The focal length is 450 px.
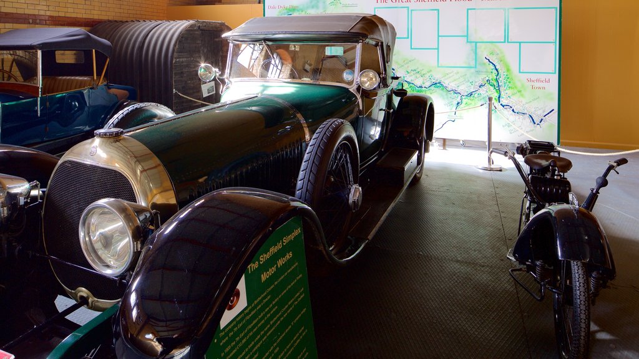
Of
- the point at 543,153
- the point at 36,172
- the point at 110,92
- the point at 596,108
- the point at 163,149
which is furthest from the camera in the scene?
the point at 596,108

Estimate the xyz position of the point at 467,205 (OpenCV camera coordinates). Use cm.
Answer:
(152, 27, 465)

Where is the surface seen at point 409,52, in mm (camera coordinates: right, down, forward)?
(1463, -2085, 7395)

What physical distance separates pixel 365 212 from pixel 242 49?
170 centimetres

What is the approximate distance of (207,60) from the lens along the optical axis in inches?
324

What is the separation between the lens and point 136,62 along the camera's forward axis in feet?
25.1

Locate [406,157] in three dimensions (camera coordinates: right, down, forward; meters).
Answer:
(0.81, -0.21, 4.21)

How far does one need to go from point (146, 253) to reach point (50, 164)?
1.40 meters

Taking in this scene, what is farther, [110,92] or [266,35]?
[110,92]

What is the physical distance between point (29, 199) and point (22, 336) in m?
0.74

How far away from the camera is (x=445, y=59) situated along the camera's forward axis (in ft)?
23.5

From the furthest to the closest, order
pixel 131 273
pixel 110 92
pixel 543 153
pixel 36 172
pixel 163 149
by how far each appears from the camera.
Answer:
pixel 110 92
pixel 543 153
pixel 36 172
pixel 163 149
pixel 131 273

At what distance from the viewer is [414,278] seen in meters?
3.17

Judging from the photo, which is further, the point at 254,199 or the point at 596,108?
the point at 596,108

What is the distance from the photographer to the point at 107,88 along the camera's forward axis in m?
5.91

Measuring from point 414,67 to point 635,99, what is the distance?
11.0 feet

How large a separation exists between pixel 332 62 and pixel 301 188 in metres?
1.51

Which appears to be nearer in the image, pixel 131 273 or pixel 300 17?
pixel 131 273

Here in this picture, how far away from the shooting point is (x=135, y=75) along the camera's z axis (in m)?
7.70

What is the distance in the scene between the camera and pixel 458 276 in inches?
126

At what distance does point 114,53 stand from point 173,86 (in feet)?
4.33

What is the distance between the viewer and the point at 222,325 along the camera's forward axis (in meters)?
1.44

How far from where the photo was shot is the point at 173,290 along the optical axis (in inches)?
53.6
